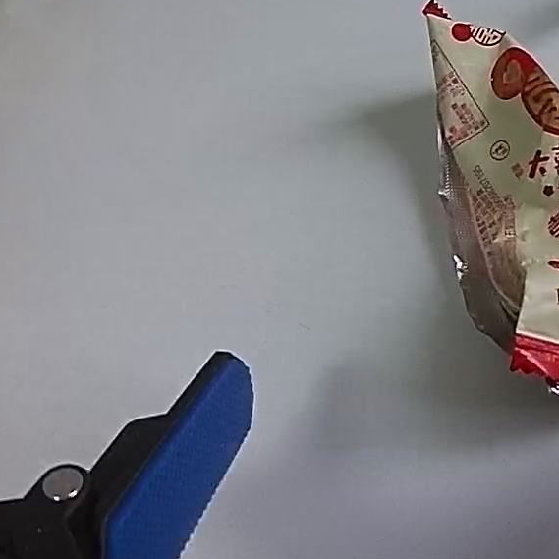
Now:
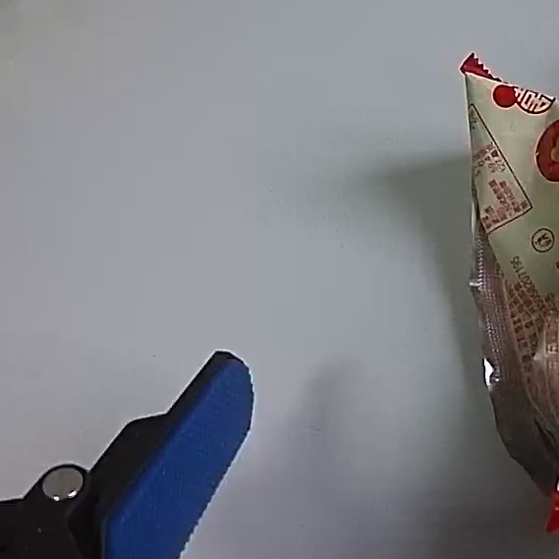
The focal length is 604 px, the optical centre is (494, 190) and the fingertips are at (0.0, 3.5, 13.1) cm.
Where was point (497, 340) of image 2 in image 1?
[464, 238]
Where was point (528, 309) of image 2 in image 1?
[490, 211]
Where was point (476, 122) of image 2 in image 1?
[438, 55]
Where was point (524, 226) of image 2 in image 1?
[483, 140]
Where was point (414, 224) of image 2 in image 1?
[387, 152]
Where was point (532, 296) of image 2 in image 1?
[493, 198]
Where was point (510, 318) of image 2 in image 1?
[475, 220]
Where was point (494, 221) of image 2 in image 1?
[457, 138]
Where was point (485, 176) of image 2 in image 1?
[448, 100]
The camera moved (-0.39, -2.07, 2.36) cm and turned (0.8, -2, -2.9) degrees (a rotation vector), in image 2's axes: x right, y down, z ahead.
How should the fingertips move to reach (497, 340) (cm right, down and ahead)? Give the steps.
Same point in image 1: (464, 238)
Lens distortion: small
Corrected for the turn = (464, 238) rotated by (-0.8, 2, 2.9) degrees = (482, 245)
Shift in y = 245 - 340 = -95 px
Pixels from centre = 245 - 190 = 55 px
Depth = (focal length * move down - pixels from centre * move ahead) / shift = (604 * (-2.07) - 55 * 2.36) / (-95) = (-1250.28 - 129.8) / (-95) = -1380.08 / (-95) = 14.5 cm
Right of the camera = (x - centre x) * depth / focal length = (497 - 494) * 14.5 / 604 = 0.1 cm
Down from the camera = (y - centre y) * depth / focal length = (340 - 190) * 14.5 / 604 = 3.6 cm
From the fingertips = (right, down, depth) - fingertips = (0.1, 3.6, 14.5) - (0.0, 3.5, 13.1) = (0.1, 0.1, 1.4) cm
Between the fingers? maybe
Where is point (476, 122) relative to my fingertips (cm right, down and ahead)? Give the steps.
Same point in image 1: (438, 55)
Lens distortion: small
Corrected for the turn = (438, 55) rotated by (-0.8, 2, 2.9) degrees = (466, 62)
Shift in y = 62 - 122 = -60 px
Pixels from centre = 62 - 190 = -128 px
Depth = (focal length * move down - pixels from centre * move ahead) / shift = (604 * (-2.07) - (-128) * 2.36) / (-60) = (-1250.28 - (-302.08)) / (-60) = -948.2 / (-60) = 15.8 cm
Right of the camera = (x - centre x) * depth / focal length = (476 - 494) * 15.8 / 604 = -0.5 cm
Down from the camera = (y - centre y) * depth / focal length = (122 - 190) * 15.8 / 604 = -1.8 cm
From the fingertips = (right, down, depth) - fingertips = (-0.5, -1.8, 15.8) - (0.0, 3.5, 13.1) = (-0.5, -5.3, 2.7) cm
Between the fingers? no
